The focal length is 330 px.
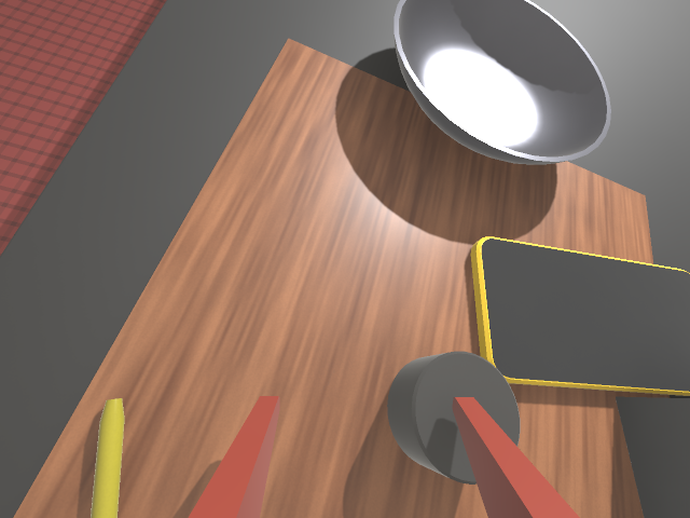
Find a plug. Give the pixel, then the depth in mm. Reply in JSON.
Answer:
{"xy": [108, 461], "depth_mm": 110}

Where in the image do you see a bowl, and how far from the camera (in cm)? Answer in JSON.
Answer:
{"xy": [502, 79], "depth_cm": 24.0}

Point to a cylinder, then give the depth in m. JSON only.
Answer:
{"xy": [433, 413], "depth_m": 0.121}

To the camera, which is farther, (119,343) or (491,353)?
(491,353)

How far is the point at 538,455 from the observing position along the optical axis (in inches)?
6.01

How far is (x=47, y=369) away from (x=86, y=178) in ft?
0.267

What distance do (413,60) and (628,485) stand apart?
0.257 meters

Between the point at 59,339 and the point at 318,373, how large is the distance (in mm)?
100

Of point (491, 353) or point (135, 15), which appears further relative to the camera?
point (135, 15)

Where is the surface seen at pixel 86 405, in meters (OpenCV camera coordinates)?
(-0.093, 0.053, 0.119)

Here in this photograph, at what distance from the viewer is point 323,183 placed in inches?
6.96

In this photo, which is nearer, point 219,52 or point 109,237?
point 109,237

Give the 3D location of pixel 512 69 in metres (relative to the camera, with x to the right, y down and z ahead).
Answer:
(0.122, -0.138, 0.242)

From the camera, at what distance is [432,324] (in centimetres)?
16.3

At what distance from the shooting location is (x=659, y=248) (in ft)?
0.733

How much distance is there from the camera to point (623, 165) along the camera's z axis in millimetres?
246

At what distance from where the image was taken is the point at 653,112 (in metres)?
0.283

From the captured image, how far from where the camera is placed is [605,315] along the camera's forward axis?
0.592ft

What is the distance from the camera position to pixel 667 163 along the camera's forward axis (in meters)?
0.261

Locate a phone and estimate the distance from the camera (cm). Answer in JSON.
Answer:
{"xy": [581, 318], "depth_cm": 17.6}

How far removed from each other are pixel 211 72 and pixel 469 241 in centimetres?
17.2
